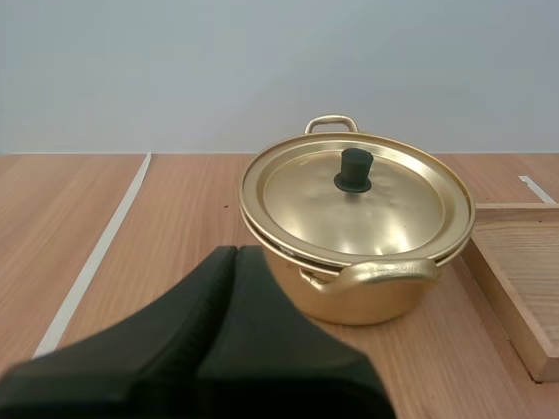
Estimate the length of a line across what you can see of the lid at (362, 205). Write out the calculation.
Real span ≈ 16.9 cm
Edges: (256, 157), (457, 248)
Span in pixels = √((457 - 256)² + (248 - 157)²) = 221 px
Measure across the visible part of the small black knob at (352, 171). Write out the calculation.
Real span ≈ 3.2 cm
Edges: (351, 192), (355, 148)
Span in pixels = √((355 - 351)² + (192 - 148)²) = 44 px
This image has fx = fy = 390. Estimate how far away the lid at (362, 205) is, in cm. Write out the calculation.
Depth = focal length · real span / span in pixels = 390 · 16.9 / 221 = 29.8 cm
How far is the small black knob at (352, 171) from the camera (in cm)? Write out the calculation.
Depth = focal length · real span / span in pixels = 390 · 3.2 / 44 = 28.4 cm
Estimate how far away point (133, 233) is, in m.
0.366
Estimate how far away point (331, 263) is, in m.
0.226
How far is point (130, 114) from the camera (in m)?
0.473
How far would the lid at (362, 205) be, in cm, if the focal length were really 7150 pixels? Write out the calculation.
Depth = focal length · real span / span in pixels = 7150 · 16.9 / 221 = 546.8 cm
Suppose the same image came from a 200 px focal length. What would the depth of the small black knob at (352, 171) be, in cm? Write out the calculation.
Depth = focal length · real span / span in pixels = 200 · 3.2 / 44 = 14.5 cm
